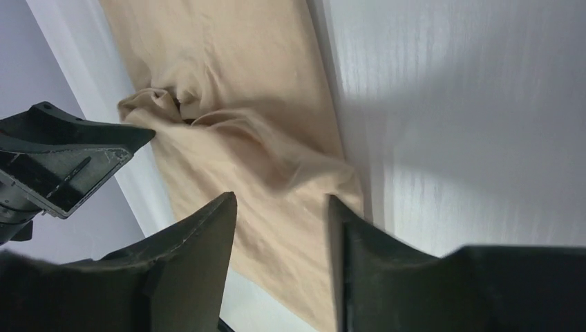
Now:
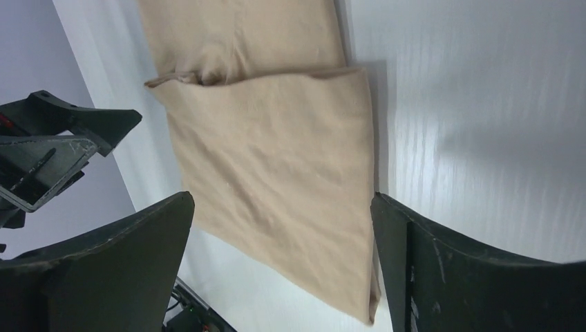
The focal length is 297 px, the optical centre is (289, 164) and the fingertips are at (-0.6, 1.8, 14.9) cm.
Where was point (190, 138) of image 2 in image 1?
[173, 155]
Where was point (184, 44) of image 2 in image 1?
[155, 55]
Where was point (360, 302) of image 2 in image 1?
out of view
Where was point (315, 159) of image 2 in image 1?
[302, 192]
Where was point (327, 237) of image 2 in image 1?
[319, 269]
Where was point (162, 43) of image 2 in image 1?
[132, 53]
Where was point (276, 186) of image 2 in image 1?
[263, 213]
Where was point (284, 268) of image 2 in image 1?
[277, 294]
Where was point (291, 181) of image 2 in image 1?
[279, 210]
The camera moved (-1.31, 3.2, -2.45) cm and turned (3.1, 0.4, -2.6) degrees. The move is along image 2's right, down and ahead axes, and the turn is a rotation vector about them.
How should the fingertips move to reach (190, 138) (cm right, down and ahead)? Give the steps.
In image 1: (173, 155)
Lens distortion: small
With the camera's turn undone = (173, 155) rotated by (-3.1, -0.4, 2.6) degrees = (171, 166)
Parallax in y = 166 − 138 = 28 px
Pixels from centre = 166 − 164 = 2 px
Depth = (focal length × move down − pixels from centre × move ahead) / parallax = (297 × 3.2 − 2 × (-2.45)) / 28 = (950.4 − (-4.9)) / 28 = 955.3 / 28 = 34.1 cm
Right of the camera = (x − centre x) × depth / focal length = (190 − 289) × 34.1 / 297 = -11.4 cm
Down from the camera = (y − centre y) × depth / focal length = (138 − 164) × 34.1 / 297 = -3.0 cm
Offset = (right, down, depth) − fingertips = (-11.4, -3.0, 34.1) − (-0.6, 1.8, 14.9) = (-10.8, -4.8, 19.2) cm
If I closed now, would that point be between the fingertips? no
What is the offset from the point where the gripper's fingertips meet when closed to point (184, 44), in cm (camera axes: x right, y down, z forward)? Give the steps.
In image 1: (155, 55)
Lens distortion: small
With the camera's turn undone = (155, 55) rotated by (-3.1, -0.4, 2.6) degrees = (160, 67)
Parallax in x = 160 − 184 = -24 px
Pixels from centre = 160 − 289 = -129 px
Depth = (focal length × move right − pixels from centre × move ahead) / parallax = (297 × (-1.31) − (-129) × (-2.45)) / (-24) = (-389.07 − 316.05) / (-24) = -705.12 / (-24) = 29.4 cm
Right of the camera ≈ -10.6 cm
Down from the camera ≈ -11.9 cm
Offset = (right, down, depth) − fingertips = (-10.6, -11.9, 29.4) − (-0.6, 1.8, 14.9) = (-10.0, -13.7, 14.5) cm
If I closed now, would that point be between the fingertips? no
